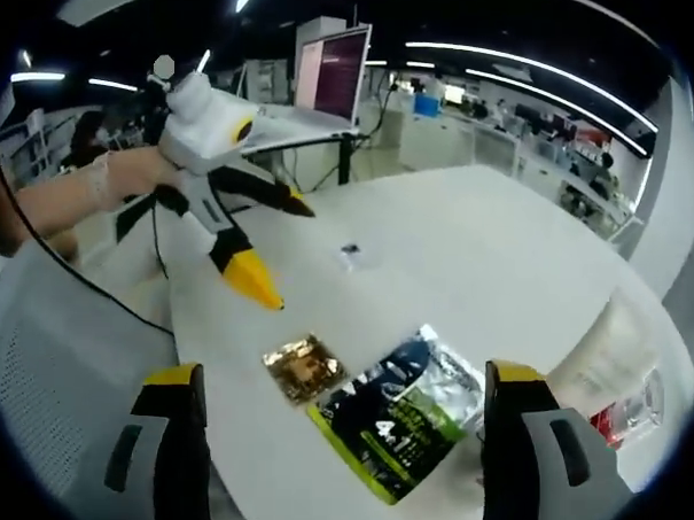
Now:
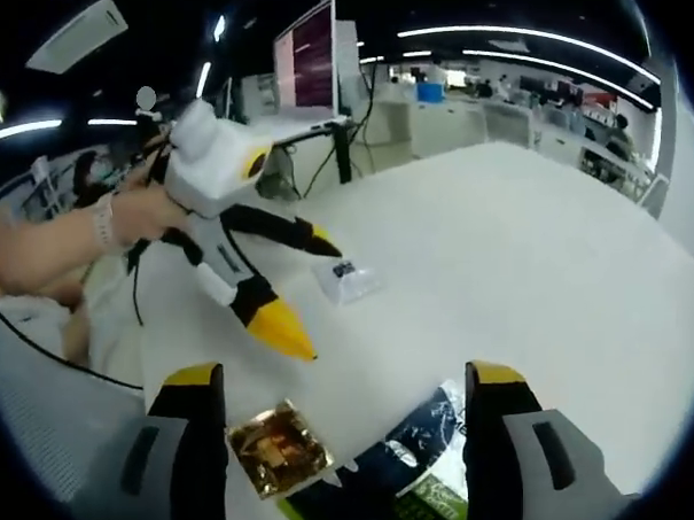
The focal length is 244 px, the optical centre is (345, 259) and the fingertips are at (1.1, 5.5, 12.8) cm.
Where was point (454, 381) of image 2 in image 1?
[430, 327]
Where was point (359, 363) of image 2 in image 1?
[363, 311]
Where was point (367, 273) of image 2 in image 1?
[366, 254]
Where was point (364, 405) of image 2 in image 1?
[367, 338]
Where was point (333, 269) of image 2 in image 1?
[341, 248]
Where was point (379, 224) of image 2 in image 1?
[376, 221]
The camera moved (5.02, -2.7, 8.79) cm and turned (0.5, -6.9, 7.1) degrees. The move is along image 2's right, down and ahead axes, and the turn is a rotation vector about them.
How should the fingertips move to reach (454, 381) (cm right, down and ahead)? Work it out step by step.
Same point in image 1: (430, 327)
Lens distortion: too large to triangulate
Depth ≈ 15.7 cm
Right of the camera ≈ 8.4 cm
Down from the camera ≈ 9.4 cm
From the fingertips = (right, down, depth) - fingertips = (8.4, 9.4, 15.7) - (1.1, 5.5, 12.8) = (7.3, 3.9, 2.9) cm
Between the fingers? no
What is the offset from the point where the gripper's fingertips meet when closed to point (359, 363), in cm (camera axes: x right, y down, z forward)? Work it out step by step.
Same point in image 1: (363, 311)
Lens distortion: too large to triangulate
Depth ≈ 18.5 cm
Right of the camera ≈ 1.2 cm
Down from the camera ≈ 8.4 cm
From the fingertips = (right, down, depth) - fingertips = (1.2, 8.4, 18.5) - (1.1, 5.5, 12.8) = (0.1, 2.9, 5.7) cm
Between the fingers? no
